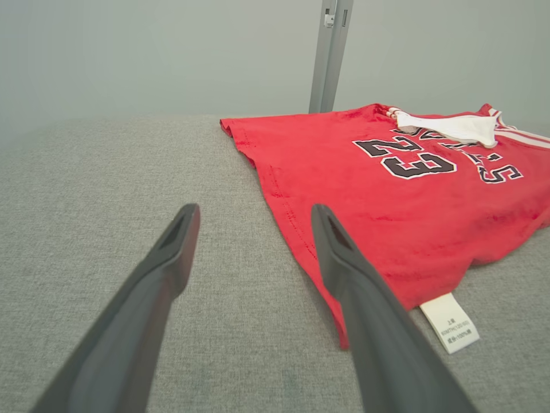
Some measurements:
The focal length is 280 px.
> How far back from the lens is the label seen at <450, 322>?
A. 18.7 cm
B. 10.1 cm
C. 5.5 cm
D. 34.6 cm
A
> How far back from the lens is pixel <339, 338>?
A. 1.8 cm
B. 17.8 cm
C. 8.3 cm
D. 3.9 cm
B
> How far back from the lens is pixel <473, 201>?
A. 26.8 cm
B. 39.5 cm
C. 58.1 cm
A
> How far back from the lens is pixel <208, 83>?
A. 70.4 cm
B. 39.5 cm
A
